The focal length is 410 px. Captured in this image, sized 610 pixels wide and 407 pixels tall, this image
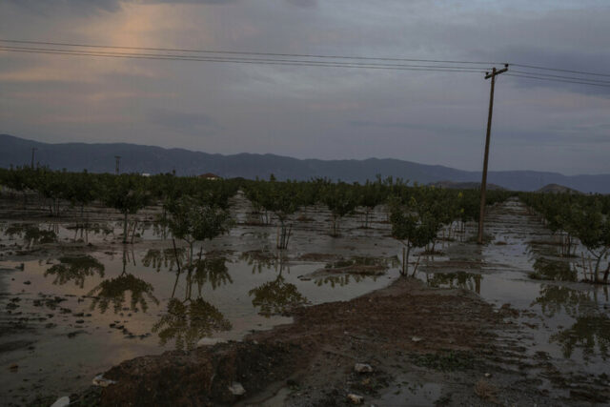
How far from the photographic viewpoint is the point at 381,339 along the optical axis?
1138 centimetres

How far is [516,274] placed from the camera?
2173 cm

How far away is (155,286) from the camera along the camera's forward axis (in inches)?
662

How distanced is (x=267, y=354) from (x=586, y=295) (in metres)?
15.2

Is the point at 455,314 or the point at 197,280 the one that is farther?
the point at 197,280

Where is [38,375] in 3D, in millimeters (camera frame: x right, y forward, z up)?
(-5606, 8703, -3610)

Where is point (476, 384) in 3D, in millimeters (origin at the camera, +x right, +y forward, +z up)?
(3568, 8625, -3776)

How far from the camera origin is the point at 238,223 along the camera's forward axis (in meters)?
41.1

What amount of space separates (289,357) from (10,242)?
21931mm

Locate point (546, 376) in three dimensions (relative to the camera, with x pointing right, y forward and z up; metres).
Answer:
(5.46, 9.35, -3.90)

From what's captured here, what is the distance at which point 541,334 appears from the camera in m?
12.3

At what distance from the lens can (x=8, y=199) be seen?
52406 millimetres

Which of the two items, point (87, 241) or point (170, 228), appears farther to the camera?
point (87, 241)

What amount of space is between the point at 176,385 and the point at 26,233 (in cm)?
2590

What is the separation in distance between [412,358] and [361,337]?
5.61 feet

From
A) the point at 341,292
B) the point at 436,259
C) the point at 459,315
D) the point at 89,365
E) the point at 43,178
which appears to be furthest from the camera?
the point at 43,178

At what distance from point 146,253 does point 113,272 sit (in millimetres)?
4963

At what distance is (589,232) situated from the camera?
1925 cm

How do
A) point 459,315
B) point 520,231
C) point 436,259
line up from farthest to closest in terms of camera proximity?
point 520,231, point 436,259, point 459,315

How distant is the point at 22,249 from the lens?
72.9 feet

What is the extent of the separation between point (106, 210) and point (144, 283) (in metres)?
35.3

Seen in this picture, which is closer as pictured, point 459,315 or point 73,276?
point 459,315

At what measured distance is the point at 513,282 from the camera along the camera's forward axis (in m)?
20.0
